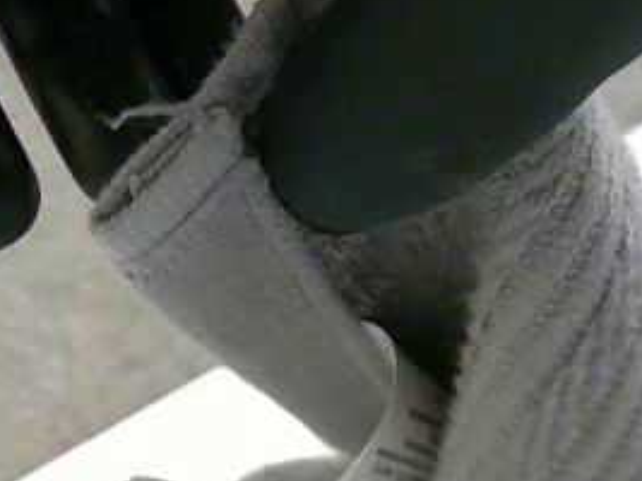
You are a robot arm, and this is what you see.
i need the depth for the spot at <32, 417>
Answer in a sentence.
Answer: Relative to the camera, the spot at <32, 417> sits at a depth of 0.587 metres.
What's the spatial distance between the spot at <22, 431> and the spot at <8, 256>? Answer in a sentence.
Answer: The actual distance between the spot at <22, 431> and the spot at <8, 256> is close to 0.113 metres.
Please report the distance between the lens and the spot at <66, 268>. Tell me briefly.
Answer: The depth of the spot at <66, 268> is 0.581 metres.
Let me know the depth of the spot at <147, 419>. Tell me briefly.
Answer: The spot at <147, 419> is at a depth of 0.590 metres.
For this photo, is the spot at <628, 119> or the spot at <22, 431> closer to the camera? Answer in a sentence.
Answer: When the spot at <628, 119> and the spot at <22, 431> are compared by distance to the camera, the closer is the spot at <22, 431>.
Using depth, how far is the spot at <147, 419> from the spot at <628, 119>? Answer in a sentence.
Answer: The segment joining the spot at <147, 419> and the spot at <628, 119> has a length of 0.400 metres.
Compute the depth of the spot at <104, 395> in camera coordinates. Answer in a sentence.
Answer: In this image, the depth of the spot at <104, 395> is roughly 0.599 metres.
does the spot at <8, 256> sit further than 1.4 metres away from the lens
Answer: no
